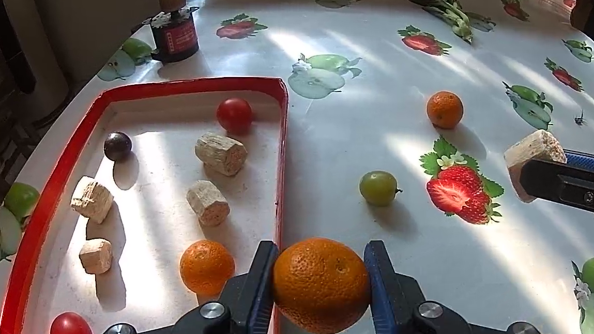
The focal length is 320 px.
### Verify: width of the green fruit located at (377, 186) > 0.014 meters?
Yes.

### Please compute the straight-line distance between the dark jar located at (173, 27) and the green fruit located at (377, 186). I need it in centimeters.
About 31.0 centimeters.

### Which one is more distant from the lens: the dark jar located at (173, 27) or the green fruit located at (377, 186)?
The dark jar.

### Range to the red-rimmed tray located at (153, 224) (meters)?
About 0.216 meters.

